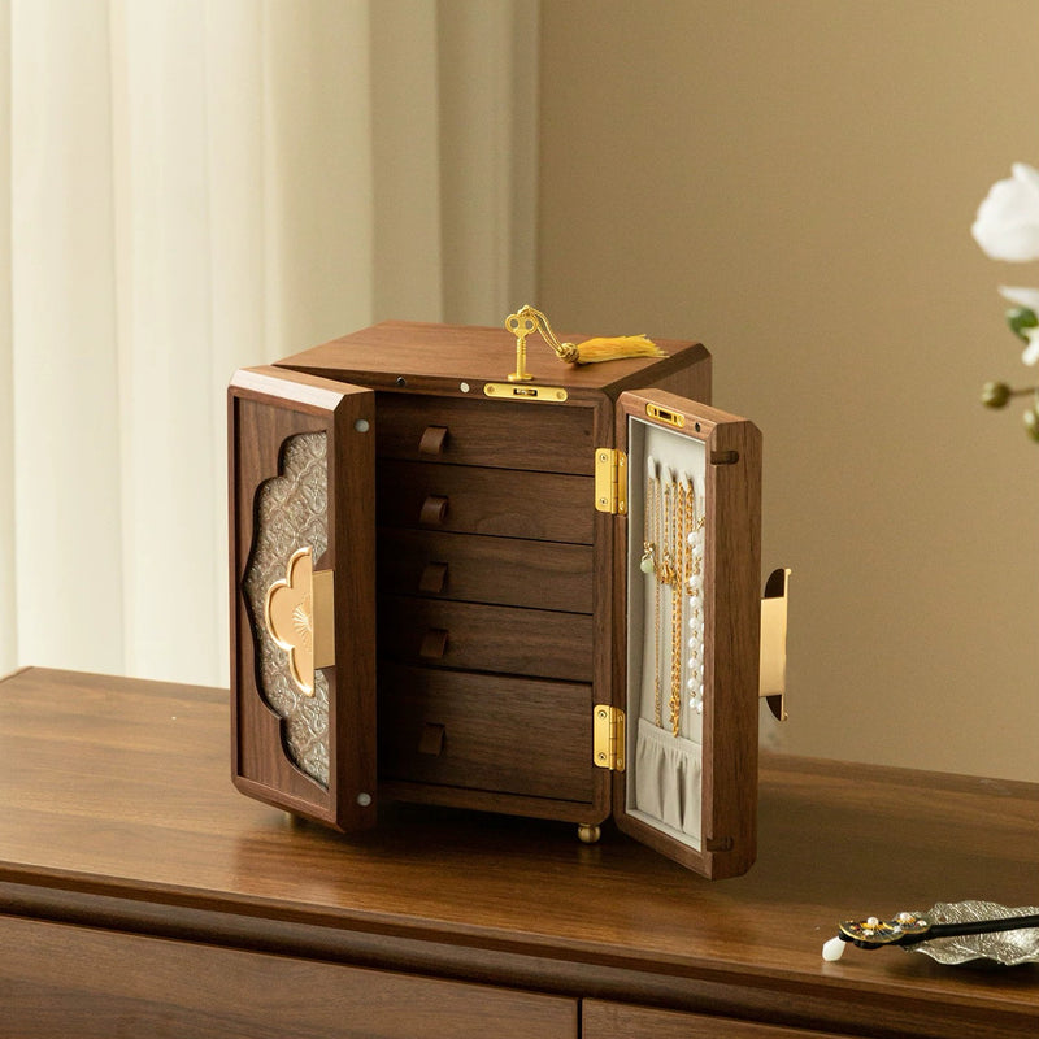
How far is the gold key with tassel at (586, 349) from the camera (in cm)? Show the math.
Opposite edges: (509, 378), (664, 350)
True span ≈ 9.5 cm
Apparent span = √((664 − 509)² + (378 − 350)²) = 158 px
Focal length ≈ 4430 px
Depth = focal length × true span / apparent span = 4430 × 9.5 / 158 = 266.4 cm
